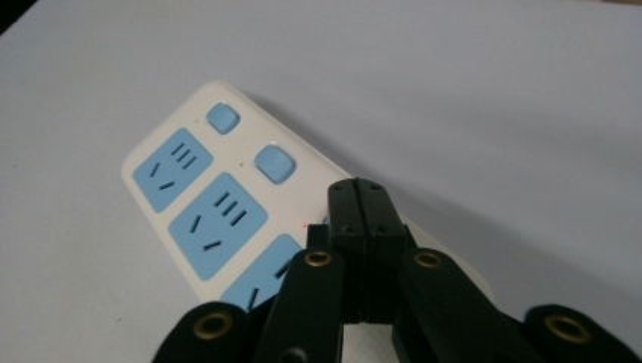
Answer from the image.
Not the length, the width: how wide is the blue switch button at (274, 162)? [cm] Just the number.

1.1

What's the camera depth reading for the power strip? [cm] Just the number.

13.7

